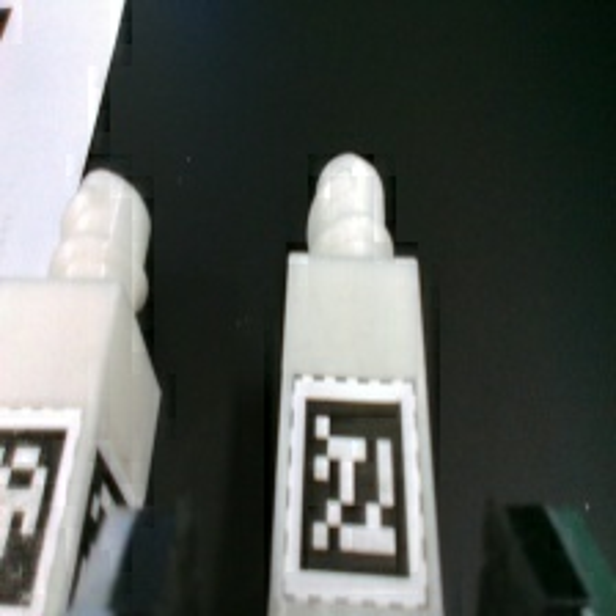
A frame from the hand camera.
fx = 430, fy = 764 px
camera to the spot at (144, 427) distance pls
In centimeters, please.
11.4cm.

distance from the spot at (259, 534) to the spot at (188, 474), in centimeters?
That's roughly 2.2cm.

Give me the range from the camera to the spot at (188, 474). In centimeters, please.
Somewhere near 11.5cm.

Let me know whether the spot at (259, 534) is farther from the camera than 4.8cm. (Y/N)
Y.

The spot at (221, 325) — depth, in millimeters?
Roughly 132mm.

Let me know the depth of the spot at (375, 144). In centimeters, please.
That's 15.8cm.

